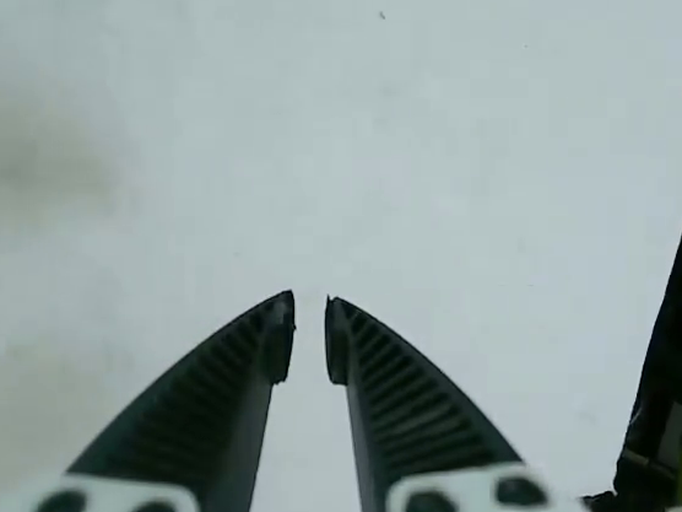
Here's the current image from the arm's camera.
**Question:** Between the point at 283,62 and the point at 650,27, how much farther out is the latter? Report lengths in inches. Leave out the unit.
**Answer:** 3.9

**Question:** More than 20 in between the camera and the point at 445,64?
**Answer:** No.

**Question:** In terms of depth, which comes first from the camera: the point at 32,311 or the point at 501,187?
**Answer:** point at 32,311

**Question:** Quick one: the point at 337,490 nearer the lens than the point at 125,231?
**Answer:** No.

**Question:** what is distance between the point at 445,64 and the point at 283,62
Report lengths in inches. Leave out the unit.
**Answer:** 2.8

